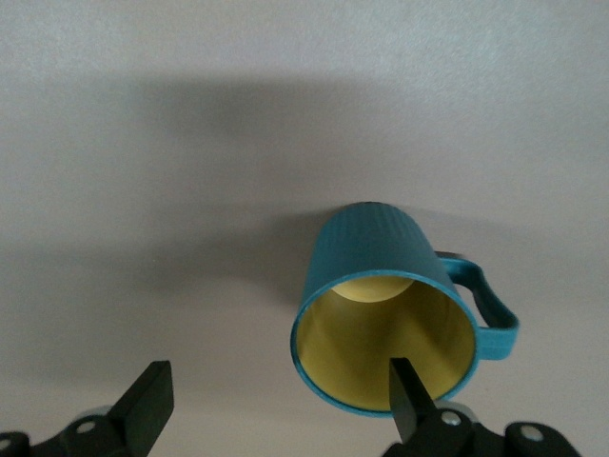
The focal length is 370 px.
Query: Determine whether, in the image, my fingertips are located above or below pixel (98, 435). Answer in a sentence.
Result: The fingertips appear above pixel (98, 435) in the image.
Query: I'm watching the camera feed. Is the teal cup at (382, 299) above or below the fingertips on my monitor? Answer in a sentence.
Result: The teal cup at (382, 299) appears above the fingertips in the photo.
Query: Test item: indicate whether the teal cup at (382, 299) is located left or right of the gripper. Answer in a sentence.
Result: With respect to the fingers, the teal cup at (382, 299) is located on the right.
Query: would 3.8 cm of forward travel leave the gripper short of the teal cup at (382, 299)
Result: Yes.
